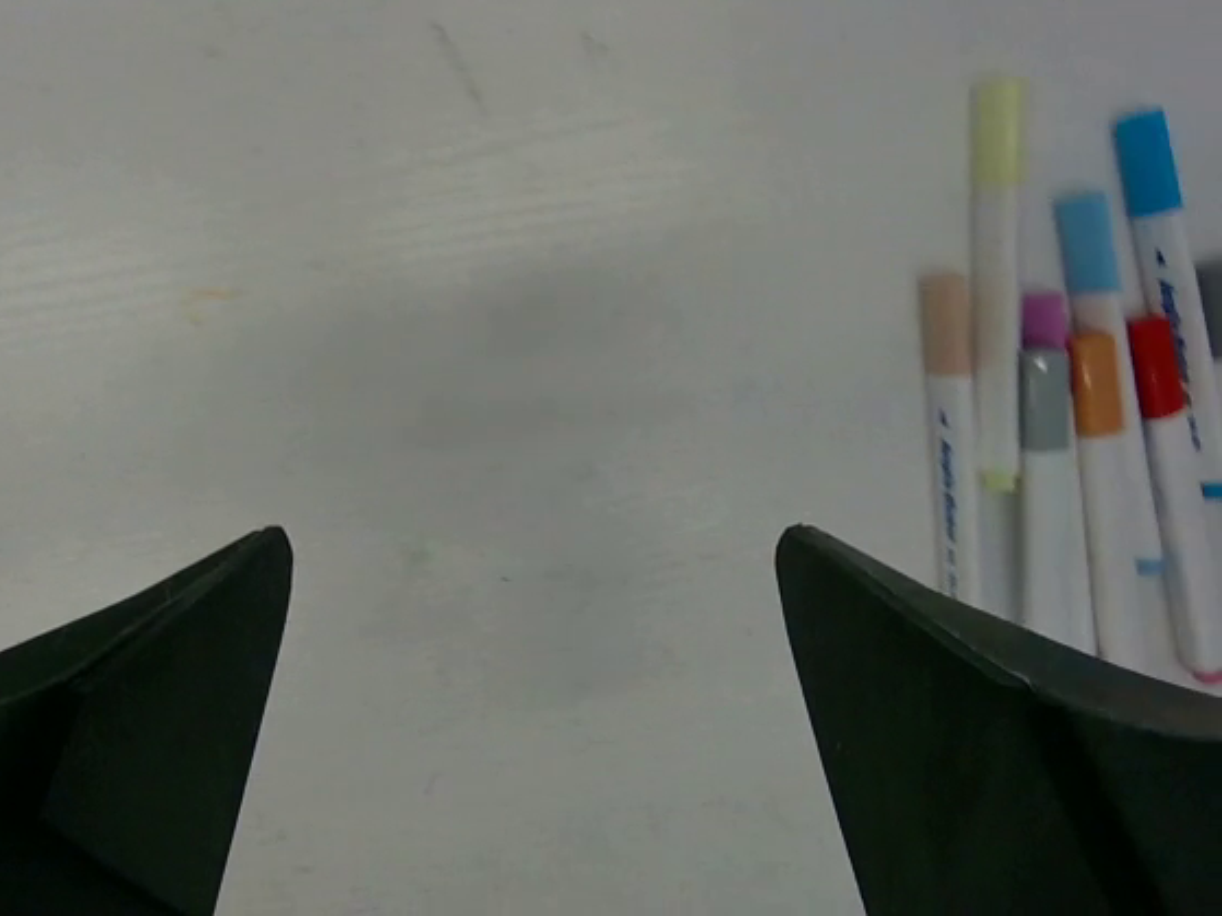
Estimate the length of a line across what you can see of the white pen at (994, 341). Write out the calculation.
Actual size: about 12.5 cm
Endpoints: (993, 490), (998, 77)
Size in the image = sqrt((998 - 993)^2 + (490 - 77)^2) = 413 px
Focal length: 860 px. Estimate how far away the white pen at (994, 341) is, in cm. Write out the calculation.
Distance = focal length * actual size / size in the image = 860 * 12.5 / 413 = 26.0 cm
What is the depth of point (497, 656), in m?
0.279
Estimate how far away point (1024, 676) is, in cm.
8.6
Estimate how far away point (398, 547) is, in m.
0.272
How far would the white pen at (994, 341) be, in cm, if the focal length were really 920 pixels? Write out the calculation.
Distance = focal length * actual size / size in the image = 920 * 12.5 / 413 = 27.8 cm
